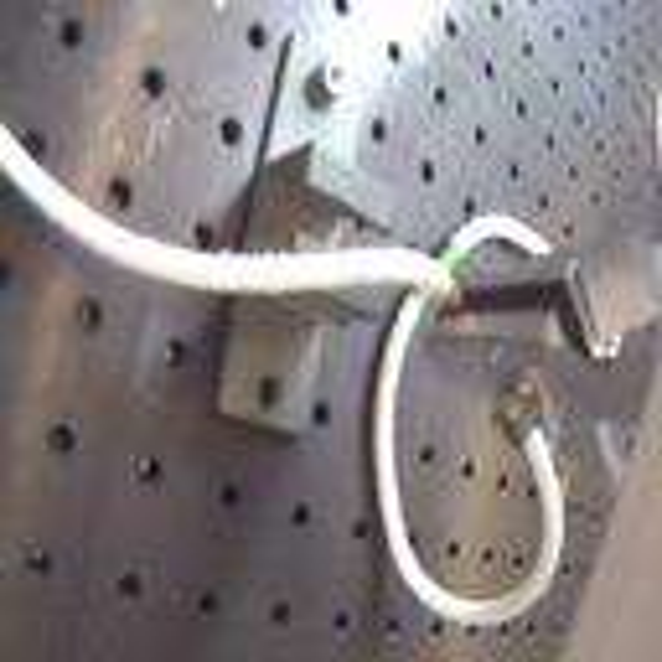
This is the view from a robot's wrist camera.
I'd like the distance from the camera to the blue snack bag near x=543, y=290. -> not in the image
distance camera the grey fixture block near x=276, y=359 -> roughly 15.3 cm
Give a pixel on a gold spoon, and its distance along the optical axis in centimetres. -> not in the image
